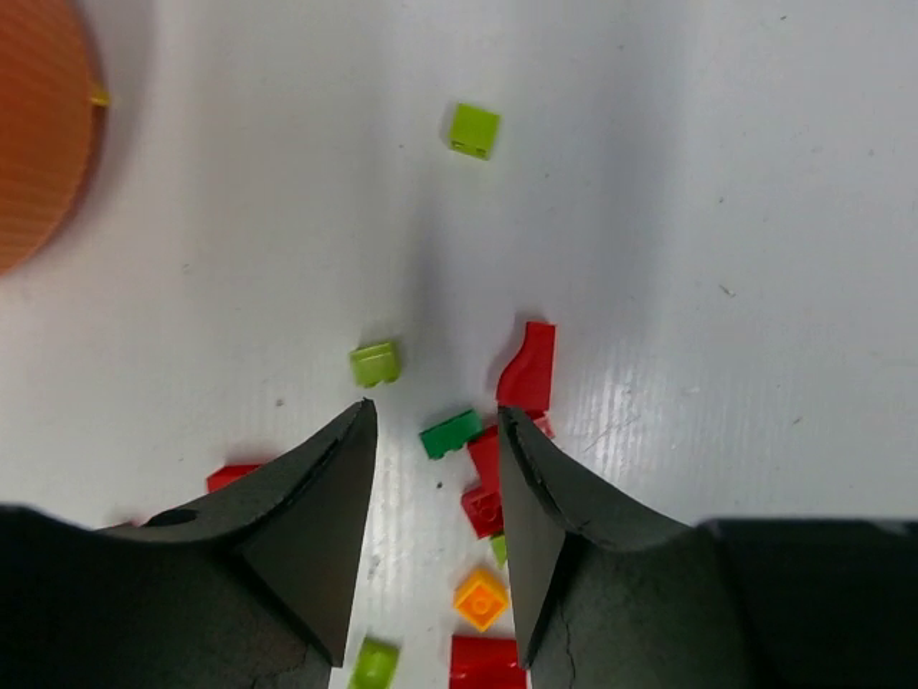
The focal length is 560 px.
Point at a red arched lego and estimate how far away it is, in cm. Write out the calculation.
Location: (524, 386)
Edges: (509, 364), (553, 368)
Size in pixels = sqrt((553 - 509)^2 + (368 - 364)^2) = 44 px
True size: about 1.6 cm
Depth = focal length * true size / size in pixels = 560 * 1.6 / 44 = 20.4 cm
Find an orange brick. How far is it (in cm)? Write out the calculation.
Location: (482, 599)
Edges: (464, 581), (499, 616)
Size in pixels = sqrt((499 - 464)^2 + (616 - 581)^2) = 49 px
True size: about 1.8 cm
Depth = focal length * true size / size in pixels = 560 * 1.8 / 49 = 20.6 cm
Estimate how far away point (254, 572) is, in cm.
6.6
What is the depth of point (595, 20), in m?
0.207
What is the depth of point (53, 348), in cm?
22.3
